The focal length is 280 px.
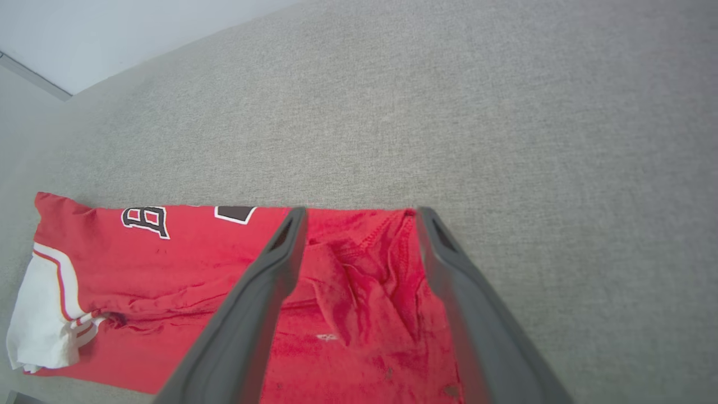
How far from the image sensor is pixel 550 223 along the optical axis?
6.26 inches

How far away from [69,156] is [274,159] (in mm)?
380

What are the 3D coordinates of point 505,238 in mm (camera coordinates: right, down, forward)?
(89, 24, 163)

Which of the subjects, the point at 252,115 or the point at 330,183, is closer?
the point at 330,183

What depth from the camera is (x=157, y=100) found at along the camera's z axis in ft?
1.179

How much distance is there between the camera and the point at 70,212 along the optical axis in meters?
0.283

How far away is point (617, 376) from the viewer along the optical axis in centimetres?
12.8

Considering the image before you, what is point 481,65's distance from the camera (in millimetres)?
217

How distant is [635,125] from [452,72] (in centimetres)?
12.7

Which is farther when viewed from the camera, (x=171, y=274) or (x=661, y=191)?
(x=171, y=274)

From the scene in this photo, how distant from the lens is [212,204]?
0.242 metres

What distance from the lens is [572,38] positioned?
0.670 ft

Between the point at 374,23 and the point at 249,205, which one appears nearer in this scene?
the point at 249,205

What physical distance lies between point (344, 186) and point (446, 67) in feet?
0.431

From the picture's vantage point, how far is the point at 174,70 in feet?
1.283

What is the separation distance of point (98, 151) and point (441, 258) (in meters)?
0.470

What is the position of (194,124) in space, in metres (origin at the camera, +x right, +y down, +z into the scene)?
(-0.182, -0.082, 0.302)
